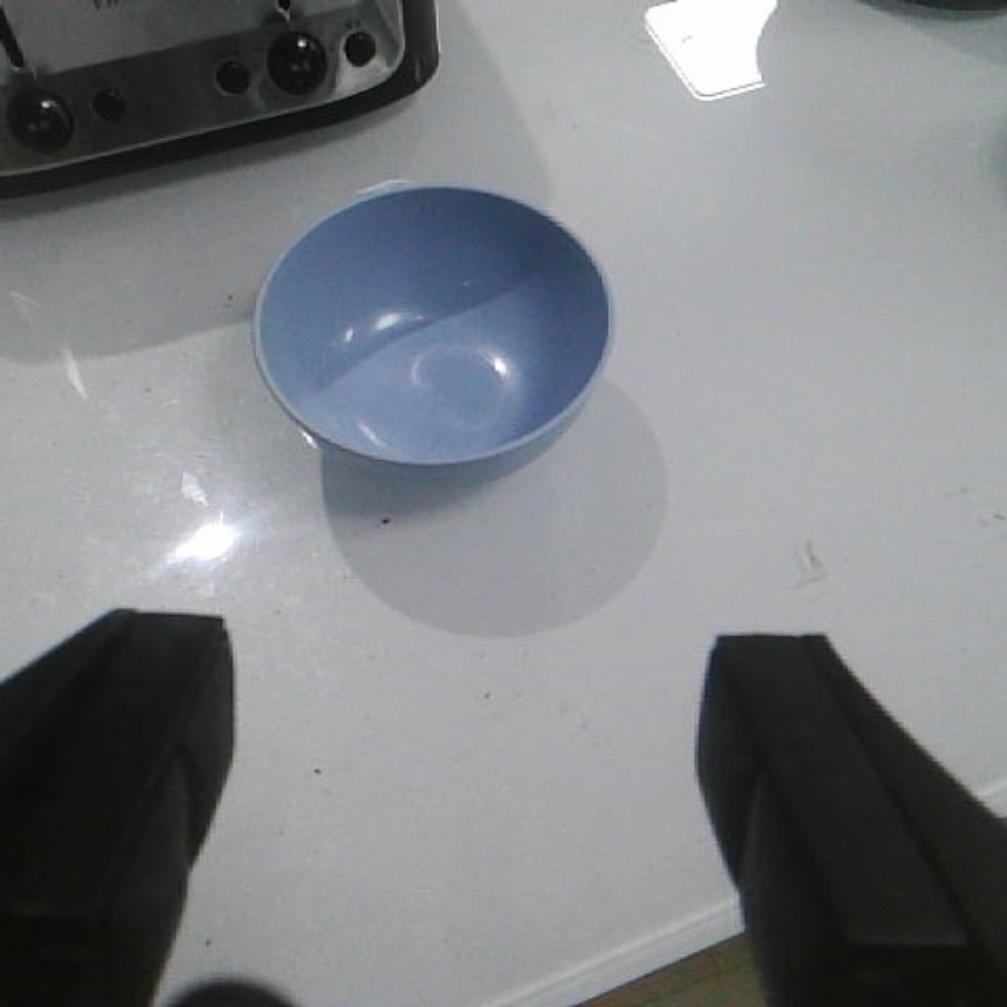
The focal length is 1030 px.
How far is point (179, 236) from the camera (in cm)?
48.1
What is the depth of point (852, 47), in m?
0.55
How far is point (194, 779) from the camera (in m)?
0.10
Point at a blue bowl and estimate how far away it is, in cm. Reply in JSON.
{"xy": [433, 324], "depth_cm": 43.8}
